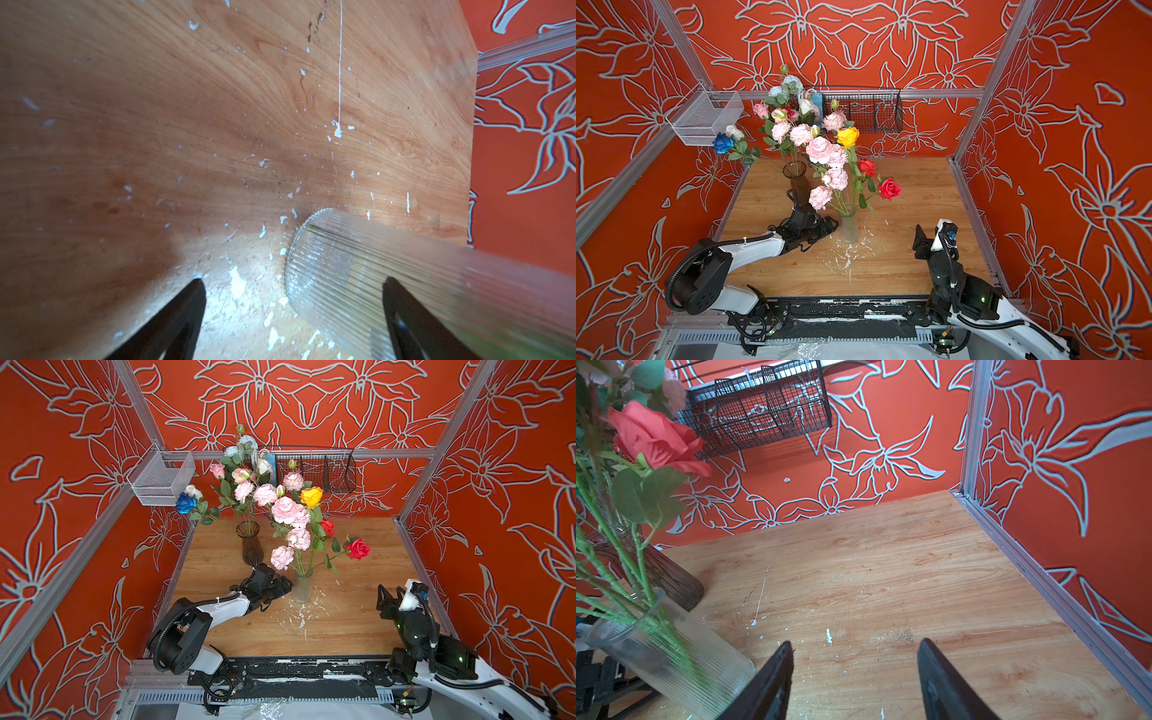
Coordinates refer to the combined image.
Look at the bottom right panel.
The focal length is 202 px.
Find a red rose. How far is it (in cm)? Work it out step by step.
Pixel: (654, 437)
Edge pixels: (648, 466), (671, 420)
Apparent size = sqrt((671 - 648)^2 + (466 - 420)^2) = 51 px
Physical size ≈ 5.3 cm
Distance = focal length * physical size / apparent size = 202 * 5.3 / 51 = 21.0 cm
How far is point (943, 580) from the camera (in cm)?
40.6
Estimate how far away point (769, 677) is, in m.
0.070
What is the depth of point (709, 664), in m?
0.282
